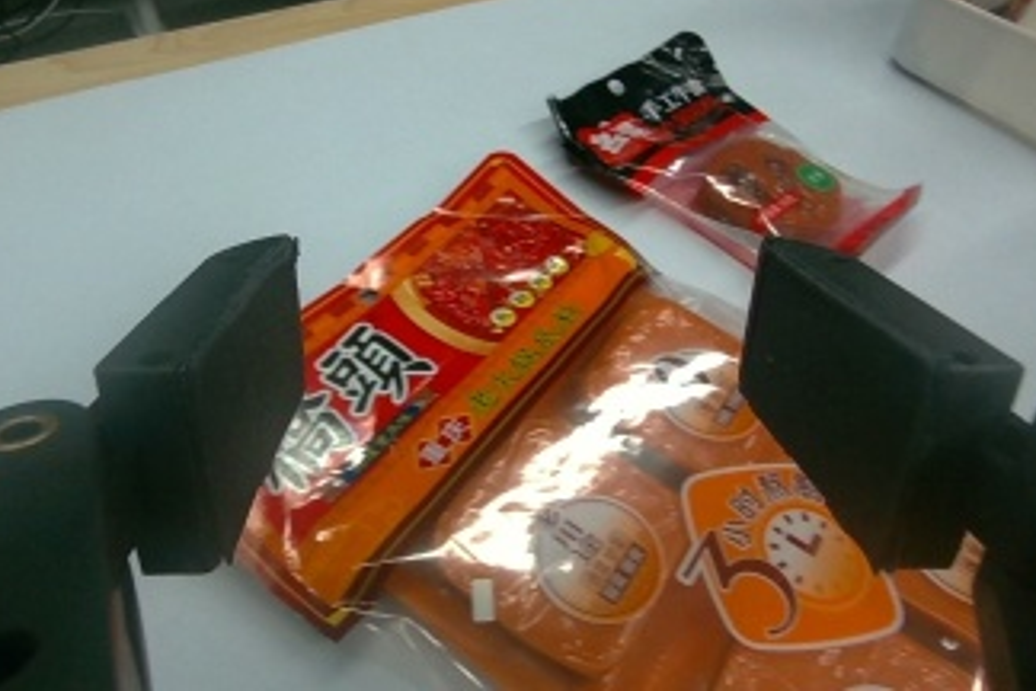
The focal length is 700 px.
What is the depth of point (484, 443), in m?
0.209
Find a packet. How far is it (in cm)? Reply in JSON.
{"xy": [660, 126], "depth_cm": 33.9}
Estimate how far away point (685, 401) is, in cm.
21.9
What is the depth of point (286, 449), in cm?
20.9
